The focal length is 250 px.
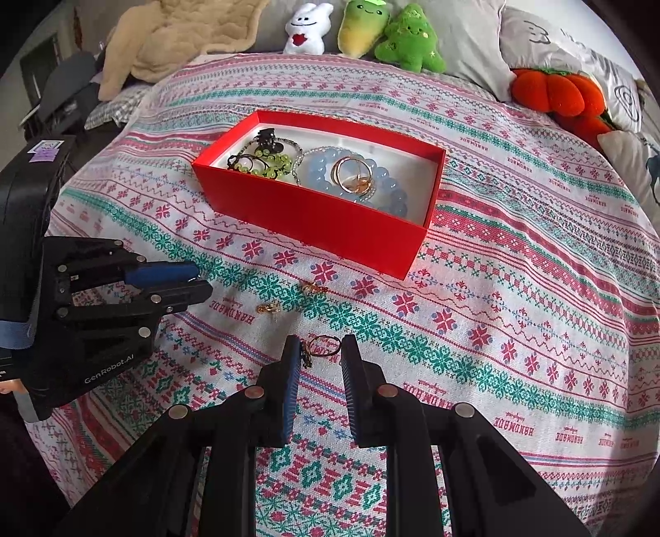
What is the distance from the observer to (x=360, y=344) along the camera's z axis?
5.76 inches

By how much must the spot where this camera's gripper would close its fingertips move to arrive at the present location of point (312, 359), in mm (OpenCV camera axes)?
(-7, 10, 12)

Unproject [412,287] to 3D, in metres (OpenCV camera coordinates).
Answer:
(0.062, 0.006, 0.167)

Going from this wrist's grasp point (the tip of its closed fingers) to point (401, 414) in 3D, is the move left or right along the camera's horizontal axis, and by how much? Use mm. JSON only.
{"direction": "right", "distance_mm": 22}

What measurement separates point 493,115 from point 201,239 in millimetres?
422

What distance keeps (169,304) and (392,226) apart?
14.1 cm

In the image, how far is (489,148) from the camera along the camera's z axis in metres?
0.247

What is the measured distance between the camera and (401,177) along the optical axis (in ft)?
0.551

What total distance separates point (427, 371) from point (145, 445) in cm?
14.2

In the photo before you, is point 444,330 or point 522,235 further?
point 522,235

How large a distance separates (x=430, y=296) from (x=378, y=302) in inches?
1.51

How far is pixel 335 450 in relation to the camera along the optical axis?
11.4 centimetres

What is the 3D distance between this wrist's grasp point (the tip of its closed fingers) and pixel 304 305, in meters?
0.038

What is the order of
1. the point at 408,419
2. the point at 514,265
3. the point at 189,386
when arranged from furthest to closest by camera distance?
the point at 514,265 > the point at 189,386 > the point at 408,419

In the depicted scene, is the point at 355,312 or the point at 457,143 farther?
the point at 457,143

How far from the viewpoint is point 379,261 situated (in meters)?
0.166

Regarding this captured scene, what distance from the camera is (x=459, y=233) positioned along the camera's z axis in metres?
0.190

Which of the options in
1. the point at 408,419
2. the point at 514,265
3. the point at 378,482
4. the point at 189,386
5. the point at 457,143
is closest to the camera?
the point at 408,419

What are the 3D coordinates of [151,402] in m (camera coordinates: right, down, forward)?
(-0.108, 0.077, 0.119)

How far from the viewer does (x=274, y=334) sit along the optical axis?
152 millimetres

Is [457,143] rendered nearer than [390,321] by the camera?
No

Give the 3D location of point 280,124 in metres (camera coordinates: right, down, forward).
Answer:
(-0.040, -0.146, 0.206)

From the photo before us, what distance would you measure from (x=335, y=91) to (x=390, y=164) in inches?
9.37

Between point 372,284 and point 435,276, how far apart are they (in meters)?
0.051

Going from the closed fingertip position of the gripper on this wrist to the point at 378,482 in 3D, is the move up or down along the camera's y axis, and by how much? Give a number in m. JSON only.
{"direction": "down", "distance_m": 0.074}

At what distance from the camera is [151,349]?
4.35 inches

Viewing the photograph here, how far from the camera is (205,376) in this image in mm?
137
